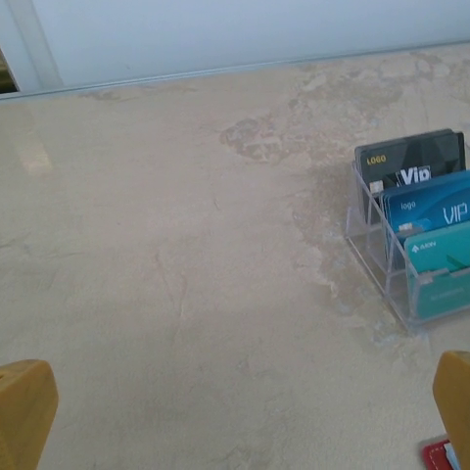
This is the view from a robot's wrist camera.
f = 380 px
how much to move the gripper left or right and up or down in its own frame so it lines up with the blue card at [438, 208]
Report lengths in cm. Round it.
Move 14 cm to the right and 3 cm down.
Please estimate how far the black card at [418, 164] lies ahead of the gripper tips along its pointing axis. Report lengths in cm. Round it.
Roughly 22 cm ahead of the tips.
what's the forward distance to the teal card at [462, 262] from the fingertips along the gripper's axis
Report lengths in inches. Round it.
6 in more.
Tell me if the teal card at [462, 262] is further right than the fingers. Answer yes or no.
yes
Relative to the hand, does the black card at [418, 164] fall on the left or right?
The black card at [418, 164]? right.
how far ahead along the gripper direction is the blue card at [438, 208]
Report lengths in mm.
Close to 189 mm.
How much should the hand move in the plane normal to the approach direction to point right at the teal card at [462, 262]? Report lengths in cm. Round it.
To line the gripper up with the teal card at [462, 262] in its own frame, it should move 16 cm to the right and 6 cm down.
